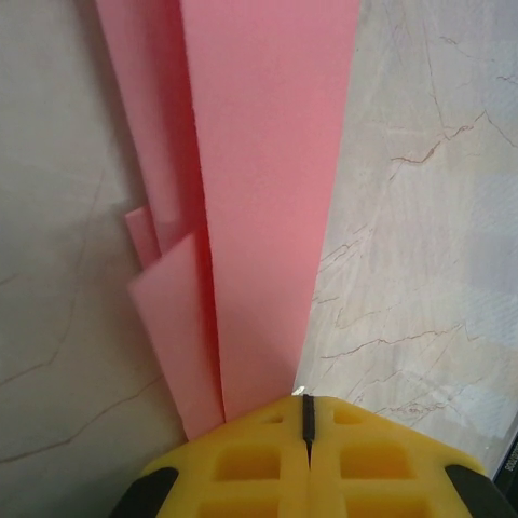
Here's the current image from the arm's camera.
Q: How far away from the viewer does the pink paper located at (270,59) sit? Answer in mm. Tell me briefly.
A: About 66 mm from the camera.
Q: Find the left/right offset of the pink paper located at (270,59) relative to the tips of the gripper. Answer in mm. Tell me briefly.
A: About 6 mm left, I think.
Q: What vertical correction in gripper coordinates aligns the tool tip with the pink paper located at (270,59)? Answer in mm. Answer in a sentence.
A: Move 72 mm up.
